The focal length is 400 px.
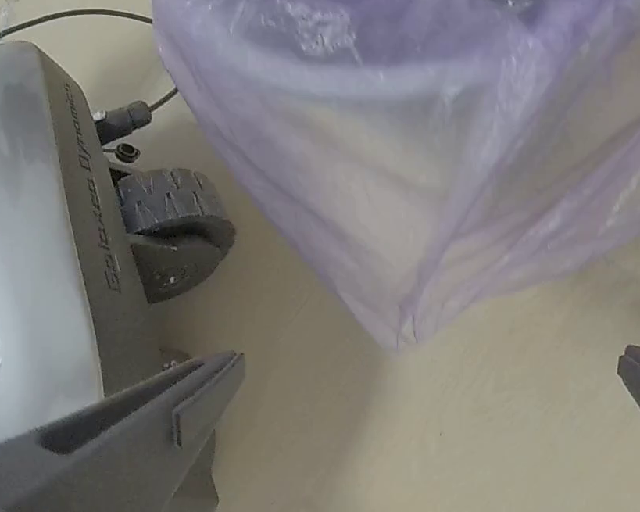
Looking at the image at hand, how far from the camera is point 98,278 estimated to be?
22.4 cm

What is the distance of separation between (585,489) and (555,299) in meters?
0.166

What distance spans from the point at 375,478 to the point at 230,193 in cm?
30.9

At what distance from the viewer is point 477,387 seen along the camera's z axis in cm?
31.8

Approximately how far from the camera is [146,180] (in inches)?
13.03

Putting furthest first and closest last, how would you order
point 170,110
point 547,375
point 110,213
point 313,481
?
point 170,110 > point 313,481 > point 547,375 > point 110,213

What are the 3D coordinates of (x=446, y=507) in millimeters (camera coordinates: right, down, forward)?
(96, 224, 326)

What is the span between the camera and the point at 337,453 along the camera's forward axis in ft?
1.218

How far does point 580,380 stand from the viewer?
0.281 metres

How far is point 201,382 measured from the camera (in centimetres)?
8.8

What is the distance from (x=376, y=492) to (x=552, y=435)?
0.162m

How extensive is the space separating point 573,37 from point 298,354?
353mm

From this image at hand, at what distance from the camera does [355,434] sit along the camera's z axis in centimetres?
36.4

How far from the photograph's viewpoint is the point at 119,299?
0.230 metres

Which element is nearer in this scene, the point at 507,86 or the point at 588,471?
the point at 507,86

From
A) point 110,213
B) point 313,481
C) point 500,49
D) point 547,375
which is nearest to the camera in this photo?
point 500,49

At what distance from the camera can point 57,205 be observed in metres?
0.226

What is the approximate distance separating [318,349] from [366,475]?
0.403 ft

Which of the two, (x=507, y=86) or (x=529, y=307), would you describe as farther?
(x=529, y=307)

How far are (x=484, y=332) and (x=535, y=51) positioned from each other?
270 millimetres

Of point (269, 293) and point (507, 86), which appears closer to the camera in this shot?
point (507, 86)

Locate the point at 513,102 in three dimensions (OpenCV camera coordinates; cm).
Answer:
(5.0, -3.9, 9.2)

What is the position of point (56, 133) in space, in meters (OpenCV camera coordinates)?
(-0.168, -0.066, 0.233)
